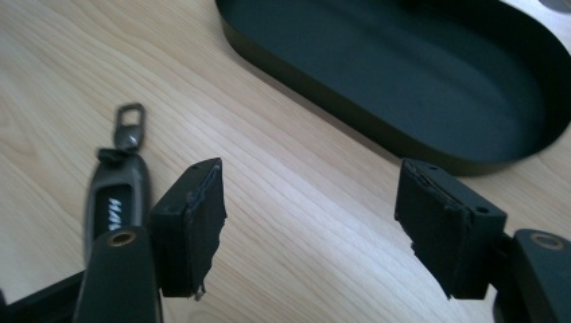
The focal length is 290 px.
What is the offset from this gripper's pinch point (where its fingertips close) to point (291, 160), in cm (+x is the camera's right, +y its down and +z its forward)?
(-0.4, -0.7, 10.3)

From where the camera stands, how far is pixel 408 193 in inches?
3.65

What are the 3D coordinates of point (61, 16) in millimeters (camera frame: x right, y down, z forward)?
(-213, -138, 277)

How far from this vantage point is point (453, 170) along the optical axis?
19.8cm

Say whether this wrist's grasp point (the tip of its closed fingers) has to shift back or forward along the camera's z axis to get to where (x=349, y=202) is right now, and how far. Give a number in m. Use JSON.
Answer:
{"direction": "forward", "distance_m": 0.090}

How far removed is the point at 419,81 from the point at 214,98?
0.169 metres

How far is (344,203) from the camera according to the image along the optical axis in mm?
202

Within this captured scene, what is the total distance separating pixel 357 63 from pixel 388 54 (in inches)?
1.16

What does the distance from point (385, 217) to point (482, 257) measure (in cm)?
13.2

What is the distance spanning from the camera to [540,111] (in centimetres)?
22.7

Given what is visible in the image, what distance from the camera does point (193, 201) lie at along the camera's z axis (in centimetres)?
7.2

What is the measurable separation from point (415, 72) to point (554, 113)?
10.2 centimetres

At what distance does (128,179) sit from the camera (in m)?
0.189

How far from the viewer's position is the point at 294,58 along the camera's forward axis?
252mm

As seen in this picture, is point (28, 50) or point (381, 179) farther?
point (28, 50)

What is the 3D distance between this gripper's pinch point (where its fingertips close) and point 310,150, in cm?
10.7

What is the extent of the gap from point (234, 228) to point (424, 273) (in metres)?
0.125

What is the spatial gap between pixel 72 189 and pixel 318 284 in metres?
0.185

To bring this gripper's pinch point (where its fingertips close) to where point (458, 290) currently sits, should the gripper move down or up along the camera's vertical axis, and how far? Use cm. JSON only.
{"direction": "down", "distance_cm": 2.5}

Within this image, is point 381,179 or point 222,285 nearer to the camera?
point 222,285

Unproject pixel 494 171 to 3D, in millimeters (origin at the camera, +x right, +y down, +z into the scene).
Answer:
(147, 7, 203)

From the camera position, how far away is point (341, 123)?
0.745ft

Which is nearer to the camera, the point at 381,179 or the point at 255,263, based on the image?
the point at 255,263

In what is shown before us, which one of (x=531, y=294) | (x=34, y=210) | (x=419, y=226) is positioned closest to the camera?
(x=531, y=294)

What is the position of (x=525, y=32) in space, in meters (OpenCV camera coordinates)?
(0.193, -0.103, 0.233)

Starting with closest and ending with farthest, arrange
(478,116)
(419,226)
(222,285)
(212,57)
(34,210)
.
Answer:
1. (419,226)
2. (222,285)
3. (34,210)
4. (478,116)
5. (212,57)

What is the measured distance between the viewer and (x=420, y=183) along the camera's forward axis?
8.6 cm
